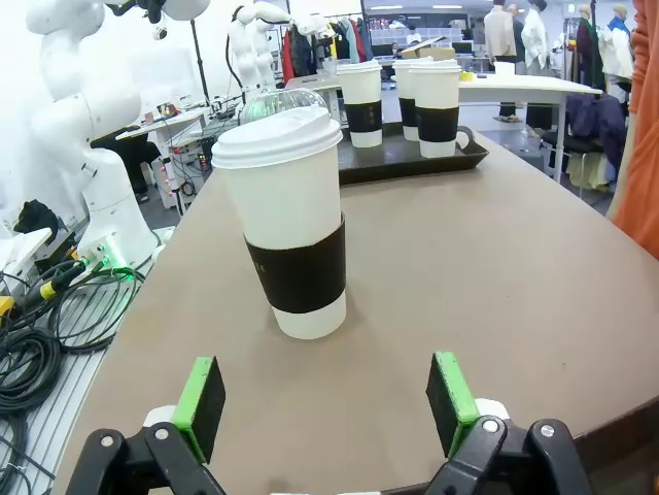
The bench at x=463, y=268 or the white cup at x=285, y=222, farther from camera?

The bench.

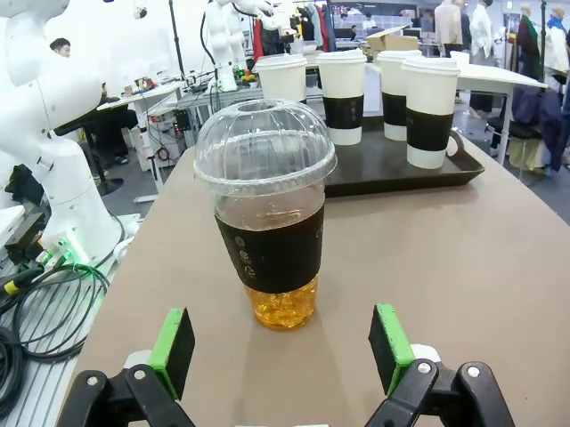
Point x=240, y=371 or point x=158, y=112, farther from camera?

Point x=158, y=112.

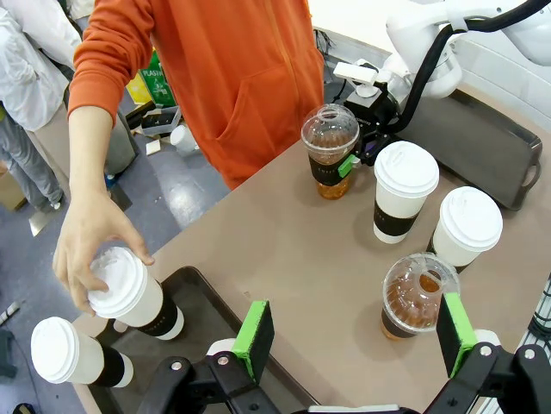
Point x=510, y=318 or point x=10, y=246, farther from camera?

Point x=10, y=246.

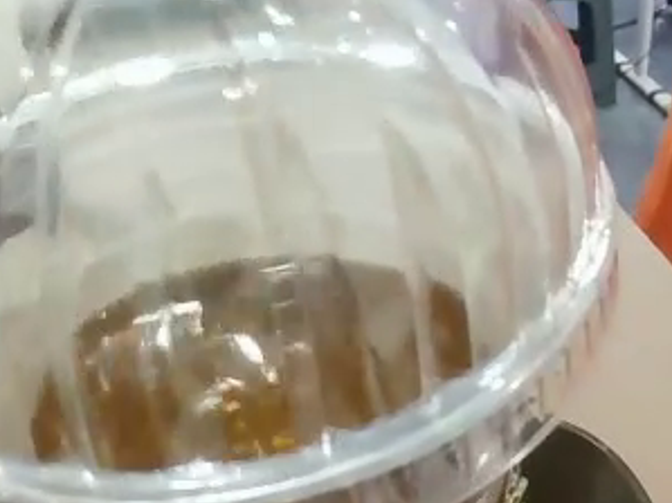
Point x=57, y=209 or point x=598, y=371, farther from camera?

Point x=598, y=371.

